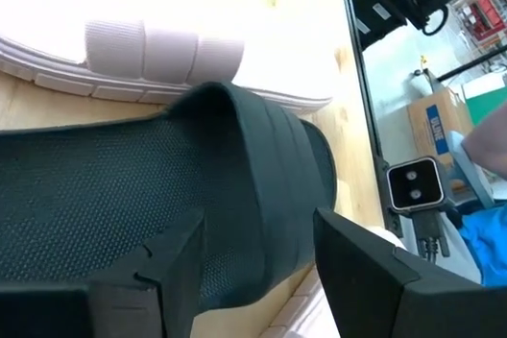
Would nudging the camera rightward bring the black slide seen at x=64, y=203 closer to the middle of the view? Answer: No
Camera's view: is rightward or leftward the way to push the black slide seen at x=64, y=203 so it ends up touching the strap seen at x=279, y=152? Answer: Rightward
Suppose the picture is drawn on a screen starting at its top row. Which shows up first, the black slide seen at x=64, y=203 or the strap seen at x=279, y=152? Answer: The strap
